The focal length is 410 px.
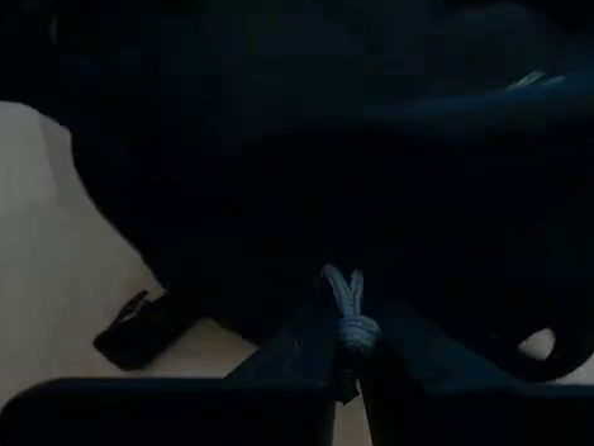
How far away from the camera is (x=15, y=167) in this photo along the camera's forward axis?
29.0 cm

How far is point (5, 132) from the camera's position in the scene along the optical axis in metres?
0.306

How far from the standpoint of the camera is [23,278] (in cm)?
24.7

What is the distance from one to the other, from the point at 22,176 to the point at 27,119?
55 millimetres

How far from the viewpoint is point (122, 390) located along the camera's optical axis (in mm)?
36

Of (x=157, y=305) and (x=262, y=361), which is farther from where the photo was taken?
(x=157, y=305)

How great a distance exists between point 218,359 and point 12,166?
0.206 metres

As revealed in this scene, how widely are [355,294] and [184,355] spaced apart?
0.527 ft

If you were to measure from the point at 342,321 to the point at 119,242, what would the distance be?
0.215 meters

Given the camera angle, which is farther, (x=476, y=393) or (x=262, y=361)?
(x=262, y=361)

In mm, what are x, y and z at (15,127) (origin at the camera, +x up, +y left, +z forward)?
(71, 210, 309)

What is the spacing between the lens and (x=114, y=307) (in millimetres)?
237

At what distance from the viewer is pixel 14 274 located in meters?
0.249

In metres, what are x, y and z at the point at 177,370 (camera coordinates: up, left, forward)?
(-0.078, 0.063, 0.219)

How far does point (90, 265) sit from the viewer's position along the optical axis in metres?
0.251

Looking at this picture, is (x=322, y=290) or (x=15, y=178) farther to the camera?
(x=15, y=178)

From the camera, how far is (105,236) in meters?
0.261

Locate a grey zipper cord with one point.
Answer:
[359,330]
